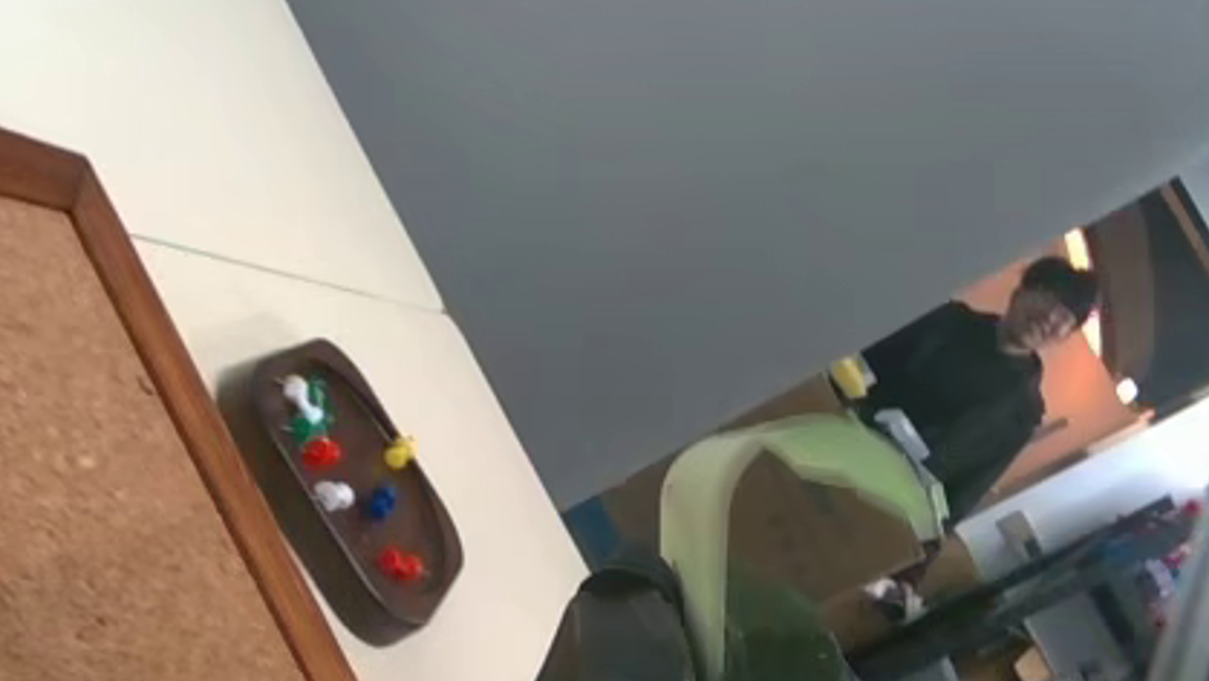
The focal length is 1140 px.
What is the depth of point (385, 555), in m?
0.329
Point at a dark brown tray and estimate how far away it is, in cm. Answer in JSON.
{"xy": [414, 618], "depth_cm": 32.7}
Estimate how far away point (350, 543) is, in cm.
31.1
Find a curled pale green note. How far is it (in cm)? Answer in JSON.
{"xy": [699, 523], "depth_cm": 9.2}
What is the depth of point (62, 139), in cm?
30.1
